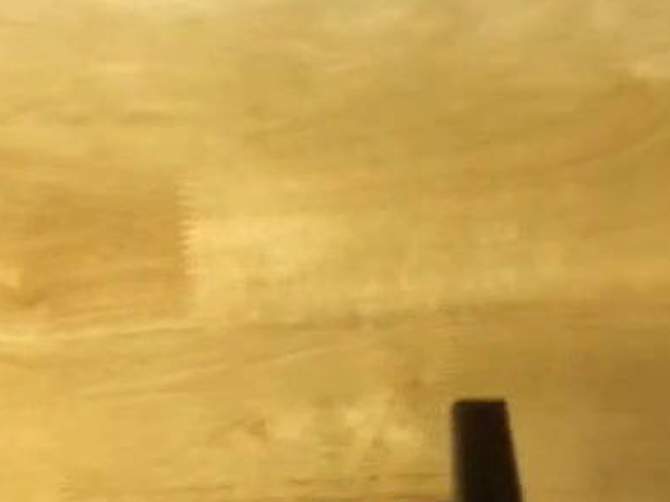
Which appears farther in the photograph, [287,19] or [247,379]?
[247,379]

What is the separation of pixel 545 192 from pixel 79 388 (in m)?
0.169

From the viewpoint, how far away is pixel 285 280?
0.414 meters

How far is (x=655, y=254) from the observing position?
0.400 meters

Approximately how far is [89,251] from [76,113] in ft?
0.146

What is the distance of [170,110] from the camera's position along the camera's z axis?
40.5 centimetres

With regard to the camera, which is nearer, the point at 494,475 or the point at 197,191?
the point at 494,475

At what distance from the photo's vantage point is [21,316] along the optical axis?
1.396ft

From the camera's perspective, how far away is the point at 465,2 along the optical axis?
0.388 m

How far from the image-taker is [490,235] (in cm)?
40.4

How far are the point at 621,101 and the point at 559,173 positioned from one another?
0.029m

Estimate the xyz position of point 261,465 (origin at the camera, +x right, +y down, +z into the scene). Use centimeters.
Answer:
(-2.5, 7.4, 42.8)

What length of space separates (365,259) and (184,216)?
60 mm

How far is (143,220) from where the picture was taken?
16.29 inches

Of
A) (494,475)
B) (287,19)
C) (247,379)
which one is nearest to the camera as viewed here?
(494,475)

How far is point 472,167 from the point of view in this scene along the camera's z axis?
399 millimetres

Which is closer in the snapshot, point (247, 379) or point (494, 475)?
point (494, 475)

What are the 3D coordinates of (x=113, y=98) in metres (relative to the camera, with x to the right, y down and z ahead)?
(-0.069, -0.048, 0.406)

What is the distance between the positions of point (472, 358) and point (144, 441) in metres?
0.115

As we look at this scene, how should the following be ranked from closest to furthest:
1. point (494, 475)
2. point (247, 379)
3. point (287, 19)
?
point (494, 475) → point (287, 19) → point (247, 379)

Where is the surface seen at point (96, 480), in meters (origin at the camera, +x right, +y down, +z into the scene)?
(-0.082, 0.080, 0.435)

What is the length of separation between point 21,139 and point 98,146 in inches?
0.98

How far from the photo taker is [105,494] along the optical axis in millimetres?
436
